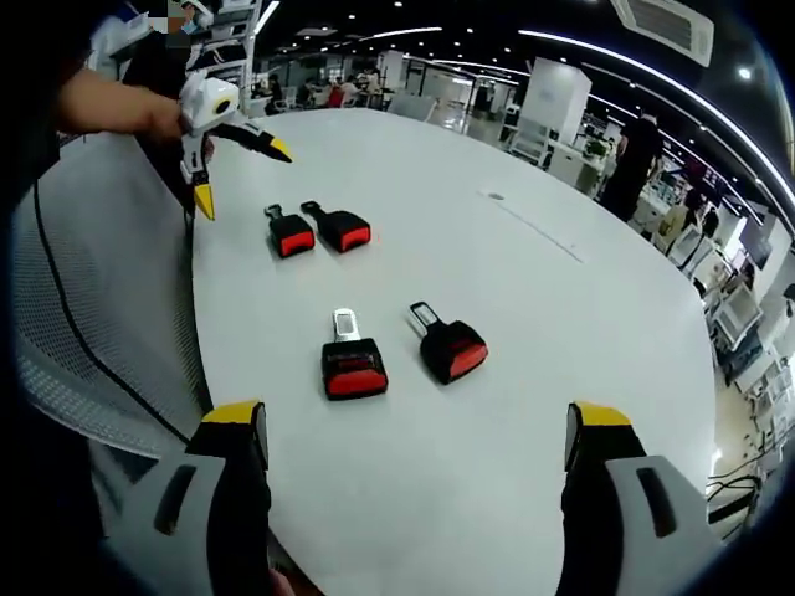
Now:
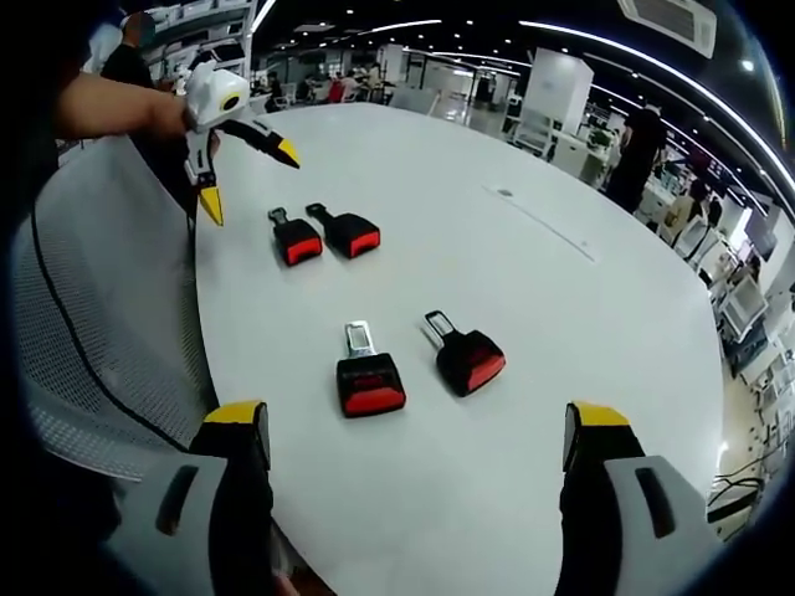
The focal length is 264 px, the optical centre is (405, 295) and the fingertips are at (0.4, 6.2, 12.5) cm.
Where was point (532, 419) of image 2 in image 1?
[516, 408]
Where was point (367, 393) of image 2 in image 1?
[350, 374]
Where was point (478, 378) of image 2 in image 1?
[460, 366]
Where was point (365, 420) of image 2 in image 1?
[349, 402]
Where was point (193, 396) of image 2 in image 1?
[183, 377]
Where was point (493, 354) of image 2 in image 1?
[475, 343]
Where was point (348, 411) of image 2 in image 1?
[332, 393]
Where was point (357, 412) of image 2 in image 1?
[340, 394]
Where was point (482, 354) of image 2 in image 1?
[464, 343]
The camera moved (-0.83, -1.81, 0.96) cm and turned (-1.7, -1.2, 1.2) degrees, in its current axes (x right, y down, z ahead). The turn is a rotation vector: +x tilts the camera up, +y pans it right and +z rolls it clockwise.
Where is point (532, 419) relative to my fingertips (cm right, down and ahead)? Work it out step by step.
In image 1: (516, 408)
Lens distortion: too large to triangulate
Depth by eye ≈ 21.5 cm
Right of the camera ≈ 12.3 cm
Down from the camera ≈ 12.0 cm
Offset = (right, down, depth) - fingertips = (12.3, 12.0, 21.5) - (0.4, 6.2, 12.5) = (11.9, 5.8, 9.0) cm
Between the fingers? no
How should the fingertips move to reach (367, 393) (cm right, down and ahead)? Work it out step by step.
In image 1: (350, 374)
Lens distortion: small
Without the rotation = (350, 374) rotated by (1.7, 1.2, -1.2) degrees = (358, 366)
Shift in y = 366 - 393 = -27 px
Pixels from centre = 366 - 295 = 71 px
Depth = (focal length × move down - pixels from centre × move ahead) / shift = (264 × (-1.81) - 71 × 0.96) / (-27) = (-477.84 - 68.16) / (-27) = -546 / (-27) = 20.2 cm
Right of the camera ≈ -3.2 cm
Down from the camera ≈ 7.9 cm
Offset = (right, down, depth) - fingertips = (-3.2, 7.9, 20.2) - (0.4, 6.2, 12.5) = (-3.6, 1.7, 7.7) cm
Between the fingers? no
